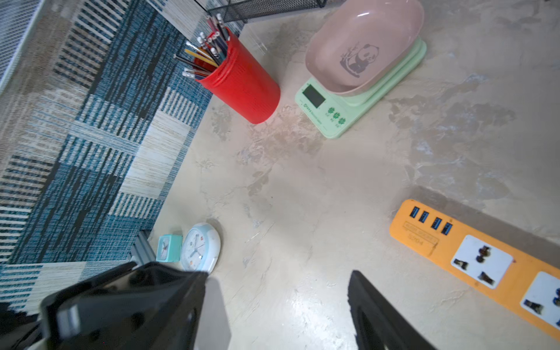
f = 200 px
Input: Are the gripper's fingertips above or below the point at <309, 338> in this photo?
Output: above
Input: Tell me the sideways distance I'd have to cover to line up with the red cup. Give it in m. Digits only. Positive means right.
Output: -0.071
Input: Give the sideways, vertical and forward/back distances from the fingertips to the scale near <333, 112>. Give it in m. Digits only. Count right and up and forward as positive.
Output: 0.094, 0.025, 0.283
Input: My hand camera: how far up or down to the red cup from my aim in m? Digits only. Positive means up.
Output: 0.066
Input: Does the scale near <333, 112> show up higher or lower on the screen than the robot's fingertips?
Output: higher
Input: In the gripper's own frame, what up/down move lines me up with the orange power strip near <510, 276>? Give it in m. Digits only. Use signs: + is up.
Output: -0.073
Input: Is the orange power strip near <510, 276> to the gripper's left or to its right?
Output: right
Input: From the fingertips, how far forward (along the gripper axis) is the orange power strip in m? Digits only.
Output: 0.062
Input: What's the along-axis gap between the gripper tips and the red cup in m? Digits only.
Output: 0.334
